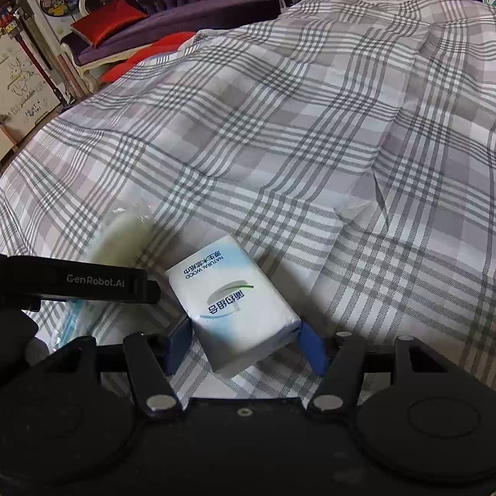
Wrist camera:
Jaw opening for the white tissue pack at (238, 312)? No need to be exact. Probably around 4 centimeters.
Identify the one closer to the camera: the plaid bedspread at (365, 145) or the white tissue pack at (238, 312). The closer one is the white tissue pack.
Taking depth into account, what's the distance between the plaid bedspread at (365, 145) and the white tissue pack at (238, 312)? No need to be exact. I get 20 centimeters.
